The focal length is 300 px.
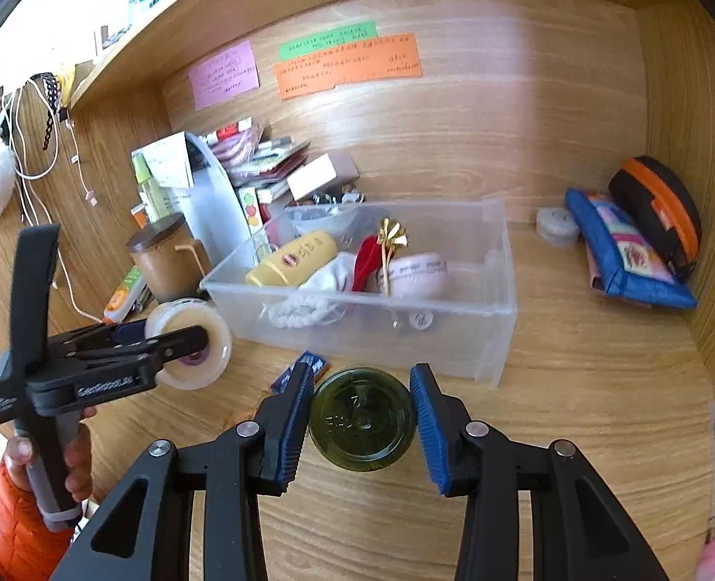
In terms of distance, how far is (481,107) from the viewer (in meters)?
0.304

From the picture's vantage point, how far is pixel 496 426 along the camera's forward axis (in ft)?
0.562

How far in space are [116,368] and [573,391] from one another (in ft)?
0.963

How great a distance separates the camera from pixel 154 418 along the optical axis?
218 mm

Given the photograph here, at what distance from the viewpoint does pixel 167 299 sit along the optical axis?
32.9 centimetres

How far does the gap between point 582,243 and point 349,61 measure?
0.391 m

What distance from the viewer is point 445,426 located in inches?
3.01

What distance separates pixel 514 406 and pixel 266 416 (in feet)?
0.569

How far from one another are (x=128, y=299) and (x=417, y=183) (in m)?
0.464

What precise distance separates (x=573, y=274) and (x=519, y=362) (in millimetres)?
151

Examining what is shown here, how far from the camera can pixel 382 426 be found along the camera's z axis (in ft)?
0.330

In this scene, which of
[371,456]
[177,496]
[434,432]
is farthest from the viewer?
[371,456]

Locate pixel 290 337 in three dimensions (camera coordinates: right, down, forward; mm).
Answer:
(-58, 40, 253)

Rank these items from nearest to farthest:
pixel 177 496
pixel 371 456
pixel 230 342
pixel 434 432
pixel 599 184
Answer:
1. pixel 177 496
2. pixel 434 432
3. pixel 371 456
4. pixel 230 342
5. pixel 599 184

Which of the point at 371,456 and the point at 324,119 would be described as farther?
the point at 324,119

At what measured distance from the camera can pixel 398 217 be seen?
1.020 feet

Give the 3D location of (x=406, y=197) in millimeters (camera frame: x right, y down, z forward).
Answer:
(71, -135, 415)

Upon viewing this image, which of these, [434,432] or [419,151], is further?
[419,151]

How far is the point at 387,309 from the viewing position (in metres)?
0.185

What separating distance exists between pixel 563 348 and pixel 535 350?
0.092 feet

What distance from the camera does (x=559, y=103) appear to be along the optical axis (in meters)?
0.256

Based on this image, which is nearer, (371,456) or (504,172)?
(371,456)

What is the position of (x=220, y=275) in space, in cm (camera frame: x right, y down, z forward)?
(-13.1, -1.5, 26.7)
